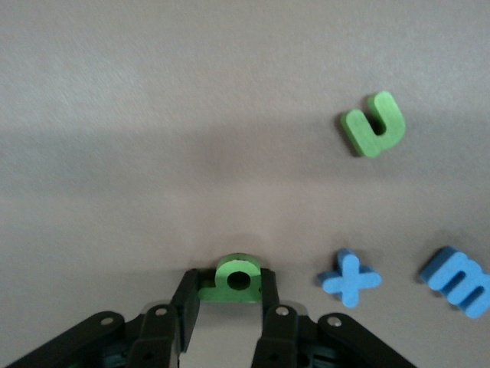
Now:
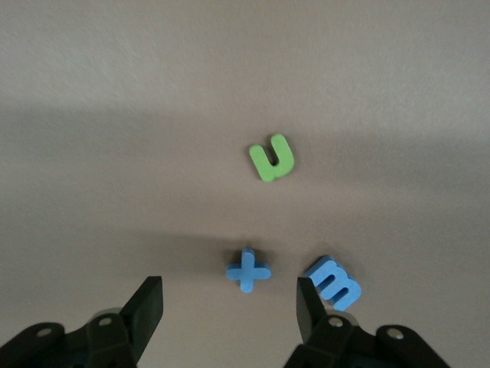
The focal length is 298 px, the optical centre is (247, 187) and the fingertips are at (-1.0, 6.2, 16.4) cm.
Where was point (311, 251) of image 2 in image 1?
[427, 243]
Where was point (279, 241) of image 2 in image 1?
[384, 236]
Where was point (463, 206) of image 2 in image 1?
out of view
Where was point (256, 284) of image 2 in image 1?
[362, 295]
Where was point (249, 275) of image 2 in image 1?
[354, 284]
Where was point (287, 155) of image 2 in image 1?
[396, 118]
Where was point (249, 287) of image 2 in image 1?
[353, 300]
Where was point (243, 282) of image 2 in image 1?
[346, 294]
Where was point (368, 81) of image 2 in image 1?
out of view
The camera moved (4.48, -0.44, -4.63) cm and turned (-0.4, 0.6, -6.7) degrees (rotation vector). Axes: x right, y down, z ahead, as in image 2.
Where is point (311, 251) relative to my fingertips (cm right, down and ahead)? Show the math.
In image 1: (427, 243)
Lens distortion: small
Without the rotation = (427, 243) rotated by (0.4, -0.6, 6.7) degrees = (415, 261)
Shift in x = 415 - 311 = 104 px
Pixels from centre = 415 - 247 = 168 px
Depth = (focal length · move right - pixels from centre · move ahead) / shift = (298 · 4.48 - 168 · (-4.63)) / 104 = (1335.04 - (-777.84)) / 104 = 2112.88 / 104 = 20.3 cm
Right of the camera = (x - centre x) · depth / focal length = (311 - 247) · 20.3 / 298 = 4.4 cm
Down from the camera = (y - centre y) · depth / focal length = (251 - 187) · 20.3 / 298 = 4.4 cm
From the fingertips = (right, down, depth) - fingertips = (4.4, 4.4, 20.3) - (-1.0, 6.2, 16.4) = (5.4, -1.8, 3.9) cm
Between the fingers? no
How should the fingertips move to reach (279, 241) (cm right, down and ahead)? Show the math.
In image 1: (384, 236)
Lens distortion: small
Without the rotation = (384, 236) rotated by (0.4, -0.6, 6.7) degrees = (374, 249)
Shift in x = 374 - 279 = 95 px
Pixels from centre = 374 - 247 = 127 px
Depth = (focal length · move right - pixels from centre · move ahead) / shift = (298 · 4.48 - 127 · (-4.63)) / 95 = (1335.04 - (-588.01)) / 95 = 1923.05 / 95 = 20.2 cm
Right of the camera = (x - centre x) · depth / focal length = (279 - 247) · 20.2 / 298 = 2.2 cm
Down from the camera = (y - centre y) · depth / focal length = (241 - 187) · 20.2 / 298 = 3.7 cm
From the fingertips = (right, down, depth) - fingertips = (2.2, 3.7, 20.2) - (-1.0, 6.2, 16.4) = (3.2, -2.5, 3.8) cm
Between the fingers? no
